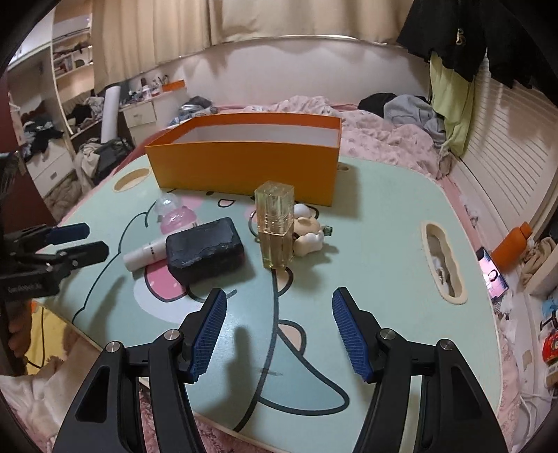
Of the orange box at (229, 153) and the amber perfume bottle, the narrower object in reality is the amber perfume bottle.
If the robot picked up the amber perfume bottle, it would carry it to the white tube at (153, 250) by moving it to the left in the frame.
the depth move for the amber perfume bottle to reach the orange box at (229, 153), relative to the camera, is farther
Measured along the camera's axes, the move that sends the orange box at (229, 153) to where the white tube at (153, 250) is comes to 5.9 centimeters to the left, 9.8 centimeters down and 4.0 centimeters back.
